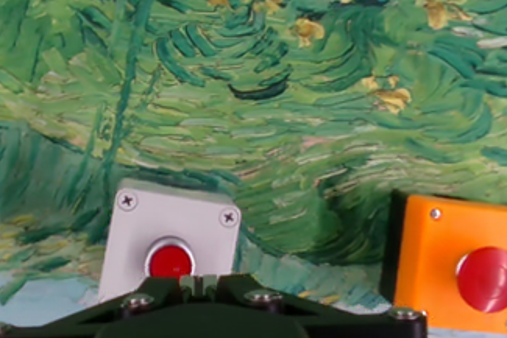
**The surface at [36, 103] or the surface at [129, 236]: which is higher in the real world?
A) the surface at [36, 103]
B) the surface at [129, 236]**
B) the surface at [129, 236]

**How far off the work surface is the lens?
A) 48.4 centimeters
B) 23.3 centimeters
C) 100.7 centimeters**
A) 48.4 centimeters

